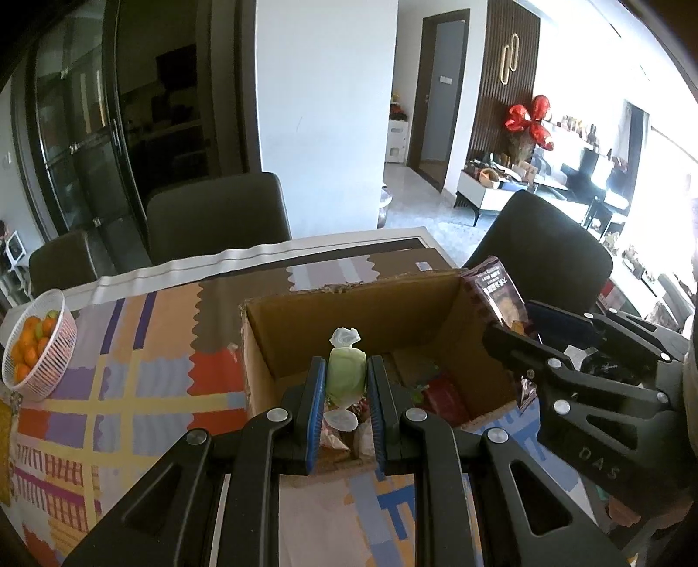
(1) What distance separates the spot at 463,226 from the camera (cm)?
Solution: The depth is 212 centimeters.
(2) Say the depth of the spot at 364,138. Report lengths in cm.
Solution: The spot at 364,138 sits about 110 centimeters away.
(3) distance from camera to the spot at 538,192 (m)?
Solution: Maybe 2.09 meters.
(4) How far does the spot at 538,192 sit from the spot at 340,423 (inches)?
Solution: About 119 inches, straight-line.
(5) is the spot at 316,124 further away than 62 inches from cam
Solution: No.
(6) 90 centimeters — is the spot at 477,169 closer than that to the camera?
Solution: No.
